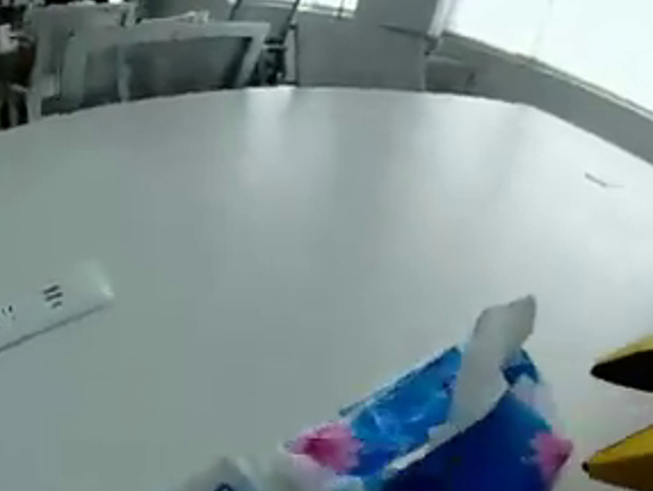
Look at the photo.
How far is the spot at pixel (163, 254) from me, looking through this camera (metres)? 0.39
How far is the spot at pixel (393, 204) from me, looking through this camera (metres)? 0.53
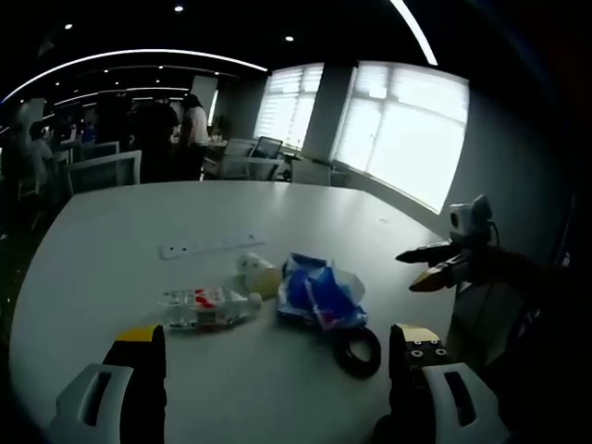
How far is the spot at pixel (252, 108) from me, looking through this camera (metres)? 4.42
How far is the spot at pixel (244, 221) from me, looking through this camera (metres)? 0.65
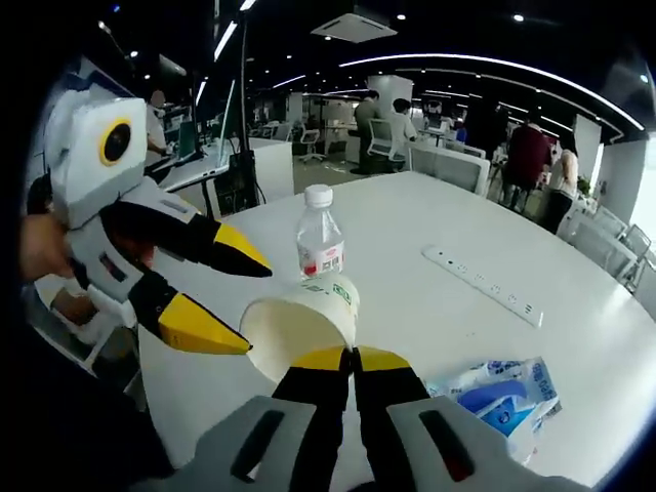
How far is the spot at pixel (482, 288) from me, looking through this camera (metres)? 0.37
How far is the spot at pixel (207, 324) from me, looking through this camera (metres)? 0.08
